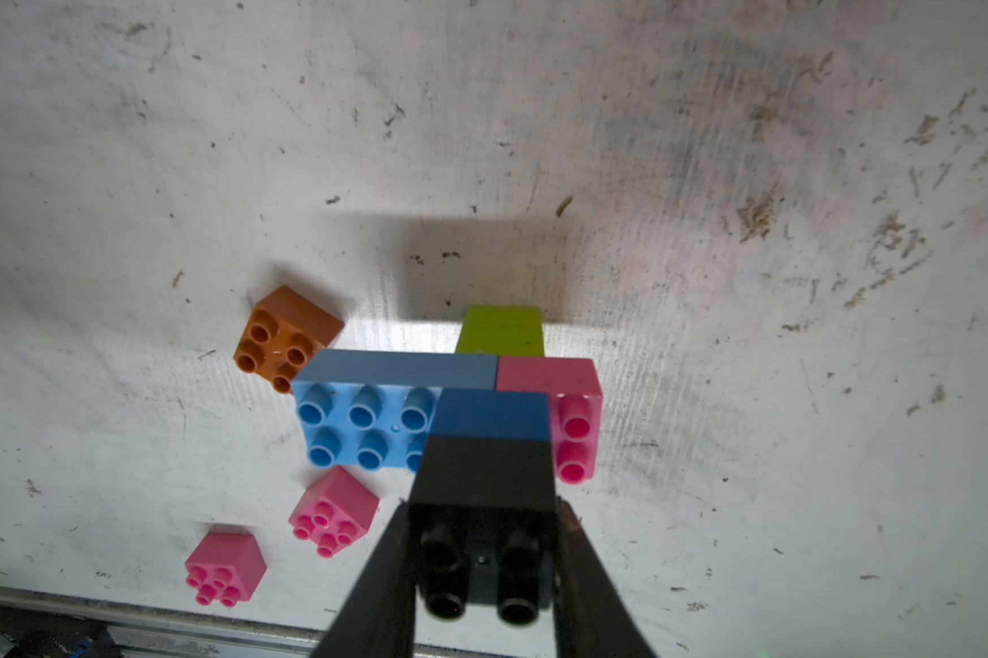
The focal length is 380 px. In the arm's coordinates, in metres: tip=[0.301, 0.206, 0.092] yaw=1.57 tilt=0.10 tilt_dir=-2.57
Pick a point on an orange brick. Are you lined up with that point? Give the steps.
Orange brick: pixel (288, 330)
Where the gripper would land: (488, 526)
Gap right in the picture: about -0.087 m
Gap up in the picture: about 0.016 m
Picture right, in the arm's axes = (cos(yaw), sin(yaw)) = (cos(1.57), sin(1.57)) = (0.001, 1.000)
Picture up, in the arm's axes = (-sin(yaw), cos(yaw)) = (-1.000, 0.001)
Move = gap right * picture right + gap up * picture up = -0.087 * (0.001, 1.000) + 0.016 * (-1.000, 0.001) = (-0.016, -0.087) m
Goal = tip + move = (0.301, 0.206) + (-0.016, -0.087) = (0.285, 0.119) m
Length of the move = sqrt((-0.016)^2 + (-0.087)^2) = 0.088 m
Lined up (within 0.02 m)? 0.088 >= 0.02, so no
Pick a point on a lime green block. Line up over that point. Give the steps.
Lime green block: pixel (500, 330)
Where the gripper would land: (488, 526)
Gap right in the picture: about 0.001 m
Gap up in the picture: about 0.019 m
Picture right, in the arm's axes = (cos(yaw), sin(yaw)) = (cos(1.57), sin(1.57)) = (0.001, 1.000)
Picture up, in the arm's axes = (-sin(yaw), cos(yaw)) = (-1.000, 0.001)
Move = gap right * picture right + gap up * picture up = 0.001 * (0.001, 1.000) + 0.019 * (-1.000, 0.001) = (-0.019, 0.001) m
Goal = tip + move = (0.301, 0.206) + (-0.019, 0.001) = (0.282, 0.207) m
Length of the move = sqrt((-0.019)^2 + 0.001^2) = 0.019 m
Lined up before moving (within 0.02 m)? 0.019 < 0.02, so yes
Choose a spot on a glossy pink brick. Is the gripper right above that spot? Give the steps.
Glossy pink brick: pixel (224, 566)
Where the gripper would land: (488, 526)
Gap right in the picture: about -0.156 m
Gap up in the picture: about -0.127 m
Picture right, in the arm's axes = (cos(yaw), sin(yaw)) = (cos(1.57), sin(1.57)) = (0.001, 1.000)
Picture up, in the arm's axes = (-sin(yaw), cos(yaw)) = (-1.000, 0.001)
Move = gap right * picture right + gap up * picture up = -0.156 * (0.001, 1.000) + (-0.127) * (-1.000, 0.001) = (0.127, -0.156) m
Goal = tip + move = (0.301, 0.206) + (0.127, -0.156) = (0.428, 0.050) m
Length of the move = sqrt(0.127^2 + (-0.156)^2) = 0.201 m
Lined up (within 0.02 m)? 0.201 >= 0.02, so no
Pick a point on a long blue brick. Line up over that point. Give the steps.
Long blue brick: pixel (364, 394)
Where the gripper would land: (488, 526)
Gap right in the picture: about -0.040 m
Gap up in the picture: about 0.016 m
Picture right, in the arm's axes = (cos(yaw), sin(yaw)) = (cos(1.57), sin(1.57)) = (0.001, 1.000)
Picture up, in the arm's axes = (-sin(yaw), cos(yaw)) = (-1.000, 0.001)
Move = gap right * picture right + gap up * picture up = -0.040 * (0.001, 1.000) + 0.016 * (-1.000, 0.001) = (-0.016, -0.040) m
Goal = tip + move = (0.301, 0.206) + (-0.016, -0.040) = (0.285, 0.166) m
Length of the move = sqrt((-0.016)^2 + (-0.040)^2) = 0.043 m
Lined up before moving (within 0.02 m)? 0.043 >= 0.02, so no
